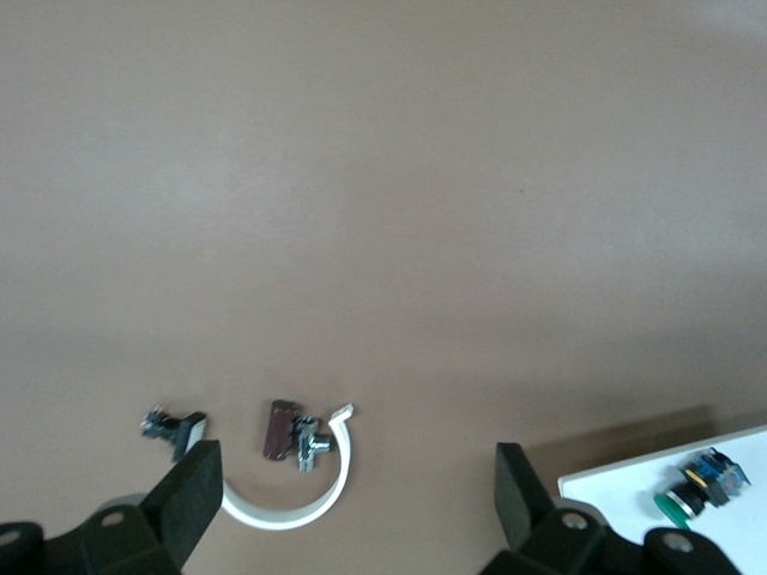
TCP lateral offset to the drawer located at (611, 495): right 23.9cm
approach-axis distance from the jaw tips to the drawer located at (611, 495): 29.3cm
